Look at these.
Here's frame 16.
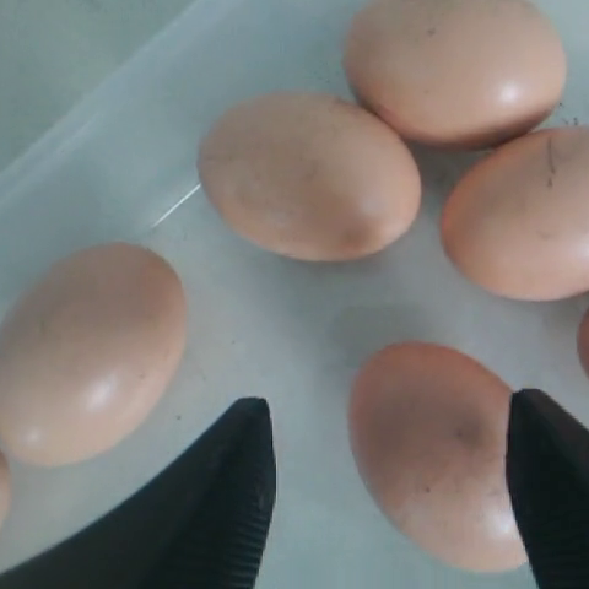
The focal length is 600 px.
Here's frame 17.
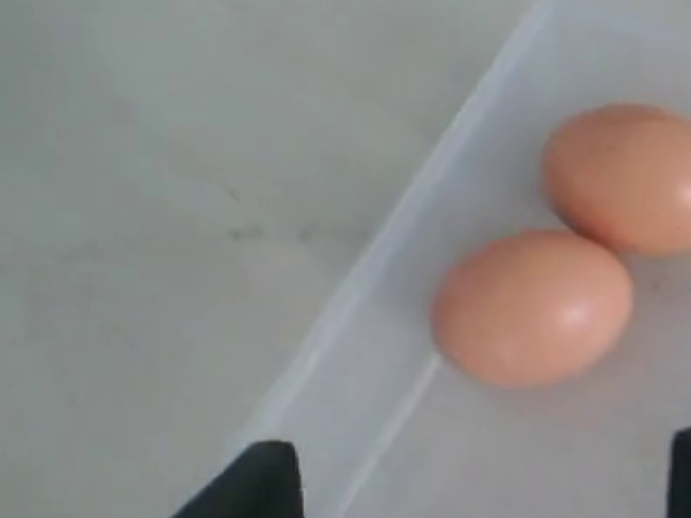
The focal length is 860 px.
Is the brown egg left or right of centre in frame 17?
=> right
